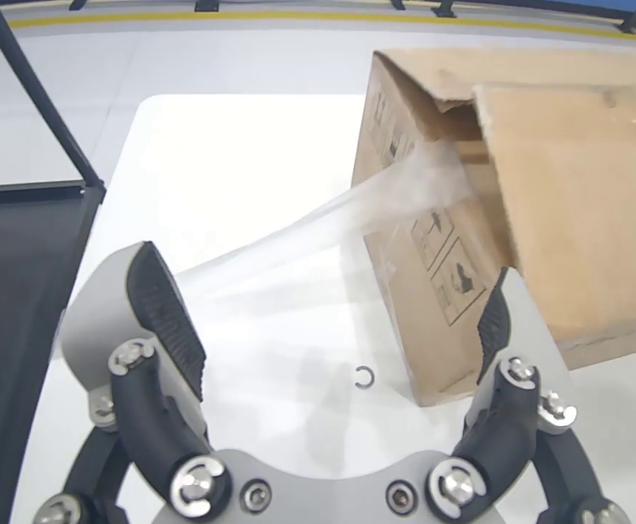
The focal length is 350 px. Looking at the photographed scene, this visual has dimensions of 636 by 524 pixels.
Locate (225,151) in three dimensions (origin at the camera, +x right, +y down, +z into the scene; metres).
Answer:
(-0.115, -0.138, 0.429)

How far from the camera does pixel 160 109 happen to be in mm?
465

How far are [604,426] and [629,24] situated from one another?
334.6 centimetres

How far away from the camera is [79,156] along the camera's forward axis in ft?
1.923

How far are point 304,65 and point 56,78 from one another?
116.1 cm

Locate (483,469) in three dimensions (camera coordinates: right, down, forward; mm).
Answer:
(30, 38, 61)

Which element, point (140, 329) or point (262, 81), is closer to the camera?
point (140, 329)

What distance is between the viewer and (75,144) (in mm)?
572

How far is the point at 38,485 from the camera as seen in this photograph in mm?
235

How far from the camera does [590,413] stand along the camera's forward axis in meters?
0.274

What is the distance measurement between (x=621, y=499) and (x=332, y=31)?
2.246 m

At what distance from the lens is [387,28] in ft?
6.426

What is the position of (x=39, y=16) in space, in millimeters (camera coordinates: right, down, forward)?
(-1594, -1398, 1857)

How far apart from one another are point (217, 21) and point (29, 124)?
1160 millimetres

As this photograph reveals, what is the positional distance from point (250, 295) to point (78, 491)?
0.257 metres

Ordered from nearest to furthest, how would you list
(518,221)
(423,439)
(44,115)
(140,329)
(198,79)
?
(140,329), (518,221), (423,439), (44,115), (198,79)

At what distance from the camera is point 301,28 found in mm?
1902

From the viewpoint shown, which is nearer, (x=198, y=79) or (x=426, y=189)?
(x=426, y=189)

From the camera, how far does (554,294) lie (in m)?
0.138

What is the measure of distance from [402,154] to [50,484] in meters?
0.335

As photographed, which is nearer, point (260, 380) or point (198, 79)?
point (260, 380)

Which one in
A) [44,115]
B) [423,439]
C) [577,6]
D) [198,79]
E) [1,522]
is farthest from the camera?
[577,6]

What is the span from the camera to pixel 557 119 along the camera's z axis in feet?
0.535
